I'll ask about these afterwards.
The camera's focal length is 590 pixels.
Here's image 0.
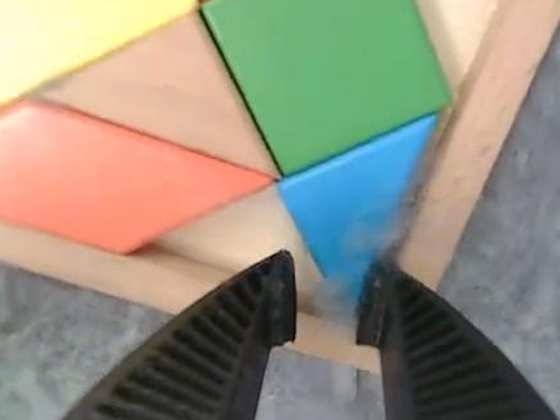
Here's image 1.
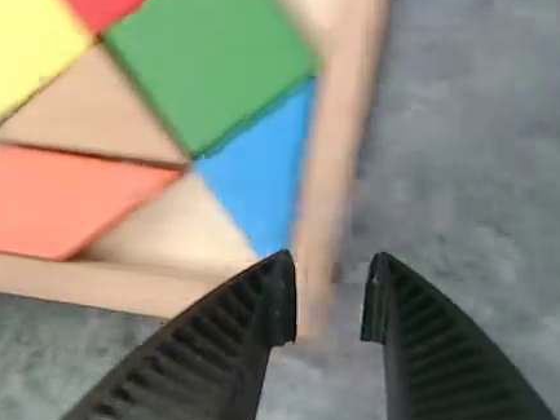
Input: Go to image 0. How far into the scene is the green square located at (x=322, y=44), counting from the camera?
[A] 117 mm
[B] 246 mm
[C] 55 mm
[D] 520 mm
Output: [A] 117 mm
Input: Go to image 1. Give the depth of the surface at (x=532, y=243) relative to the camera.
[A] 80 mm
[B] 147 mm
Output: [B] 147 mm
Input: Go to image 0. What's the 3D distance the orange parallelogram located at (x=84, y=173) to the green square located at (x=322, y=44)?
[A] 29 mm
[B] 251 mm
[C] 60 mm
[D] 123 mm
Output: [C] 60 mm
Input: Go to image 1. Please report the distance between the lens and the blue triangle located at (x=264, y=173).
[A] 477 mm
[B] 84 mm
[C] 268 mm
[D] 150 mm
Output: [D] 150 mm
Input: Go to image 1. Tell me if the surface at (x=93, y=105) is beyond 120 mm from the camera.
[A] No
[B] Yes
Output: [B] Yes
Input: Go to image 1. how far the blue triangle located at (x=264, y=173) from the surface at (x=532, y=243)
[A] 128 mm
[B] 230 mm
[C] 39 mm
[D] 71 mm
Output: [D] 71 mm
